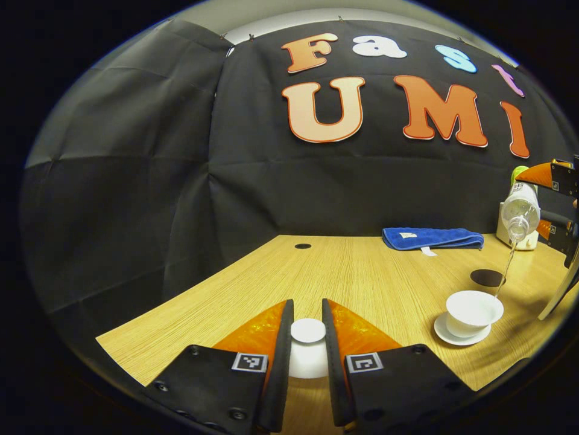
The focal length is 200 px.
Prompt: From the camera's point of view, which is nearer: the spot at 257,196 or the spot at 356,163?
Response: spot at 356,163

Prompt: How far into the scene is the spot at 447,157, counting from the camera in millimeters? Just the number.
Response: 486

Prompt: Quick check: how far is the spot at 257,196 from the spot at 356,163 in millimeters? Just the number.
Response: 413

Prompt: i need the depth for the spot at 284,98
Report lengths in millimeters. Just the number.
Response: 666

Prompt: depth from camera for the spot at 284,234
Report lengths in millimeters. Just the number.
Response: 813

